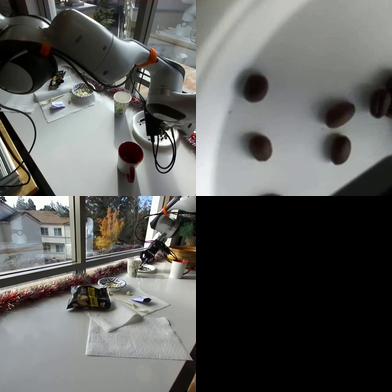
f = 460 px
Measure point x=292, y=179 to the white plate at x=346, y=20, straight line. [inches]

I get 2.4 inches.

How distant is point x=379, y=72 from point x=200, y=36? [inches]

Approximately 2.7 inches.

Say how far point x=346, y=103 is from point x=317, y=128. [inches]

Estimated: 0.6 inches.

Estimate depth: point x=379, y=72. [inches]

Its depth is about 6.8 inches.

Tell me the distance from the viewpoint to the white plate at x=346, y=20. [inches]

Roughly 6.4 inches from the viewpoint.

